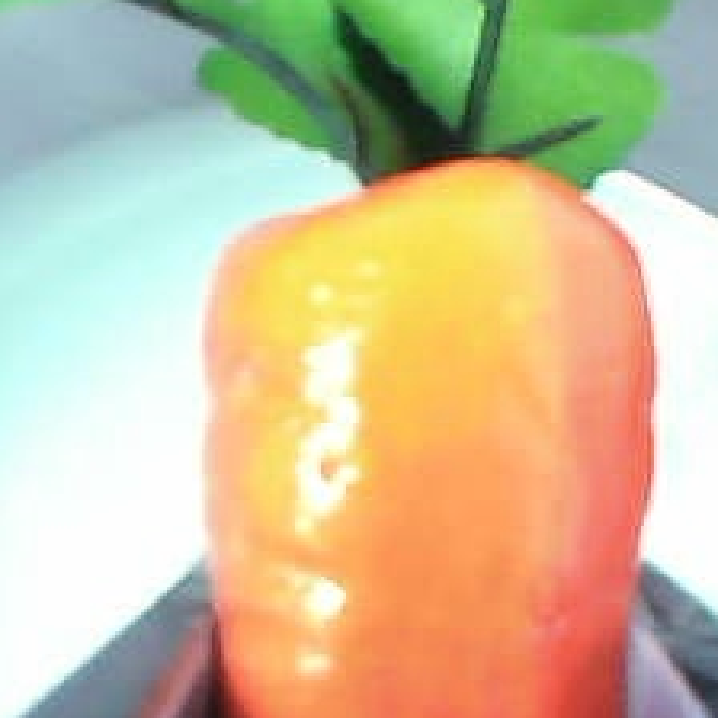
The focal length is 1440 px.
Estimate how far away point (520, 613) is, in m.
0.110
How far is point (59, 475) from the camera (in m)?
0.257
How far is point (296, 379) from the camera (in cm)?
11.1
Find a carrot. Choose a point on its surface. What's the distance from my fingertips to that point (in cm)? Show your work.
Where the fingertips would meet: pixel (421, 594), depth ≈ 13.4 cm
Carrot: pixel (431, 350), depth ≈ 10.9 cm
Forward = object depth - fingertip depth = 10.9 - 13.4 = -2.5 cm
Right of the fingertips ≈ 0.1 cm
Down from the fingertips ≈ -2.3 cm
Total distance = sqrt(forward^2 + right^2 + down^2) = sqrt((-2.5)^2 + 0.1^2 + (-2.3)^2) = 3.4 cm
